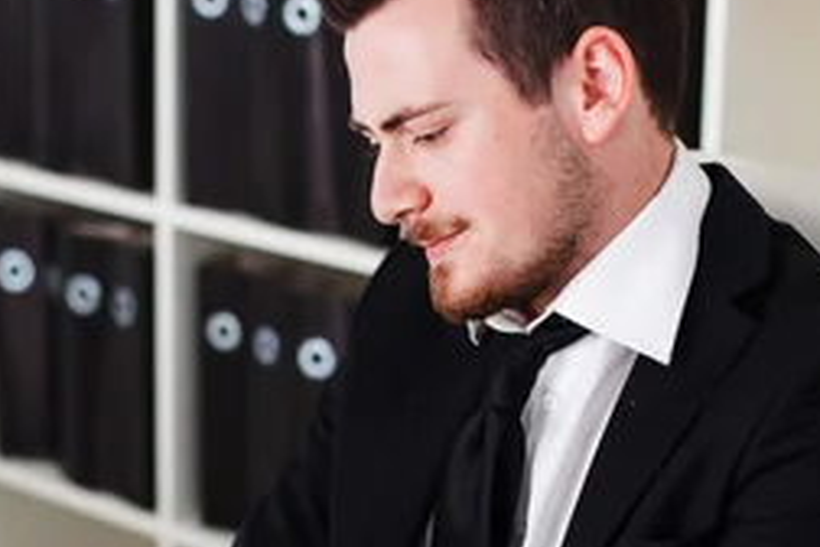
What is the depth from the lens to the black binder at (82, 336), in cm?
308.8
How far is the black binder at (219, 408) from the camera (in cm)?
295.5
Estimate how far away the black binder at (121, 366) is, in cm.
304.1
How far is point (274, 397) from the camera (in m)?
2.898
